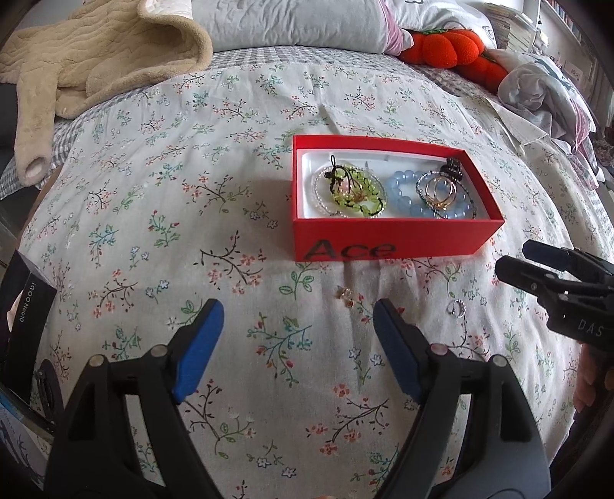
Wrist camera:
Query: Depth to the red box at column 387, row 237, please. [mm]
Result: I'd estimate 159mm.
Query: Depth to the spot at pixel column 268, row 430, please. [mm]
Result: I'd estimate 118mm.
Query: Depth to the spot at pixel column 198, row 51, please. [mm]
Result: I'd estimate 328mm.
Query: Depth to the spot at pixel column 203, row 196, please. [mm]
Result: I'd estimate 222mm.
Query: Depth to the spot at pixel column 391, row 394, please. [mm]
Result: I'd estimate 134mm.
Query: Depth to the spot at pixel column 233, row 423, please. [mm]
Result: I'd estimate 120mm.
